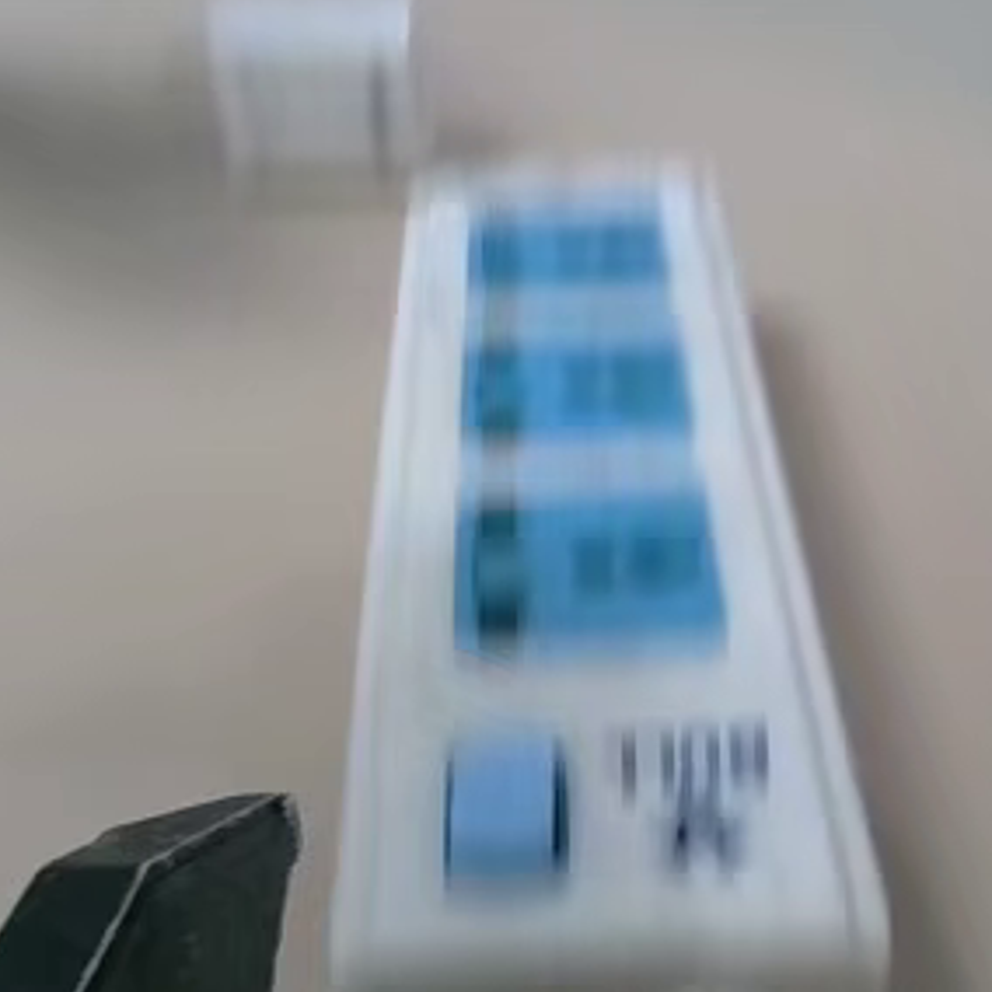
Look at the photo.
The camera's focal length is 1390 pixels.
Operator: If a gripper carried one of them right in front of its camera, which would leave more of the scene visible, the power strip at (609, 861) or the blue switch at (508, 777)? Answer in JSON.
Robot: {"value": "the blue switch"}
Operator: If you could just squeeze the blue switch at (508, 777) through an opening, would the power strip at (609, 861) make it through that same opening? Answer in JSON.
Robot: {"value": "no"}
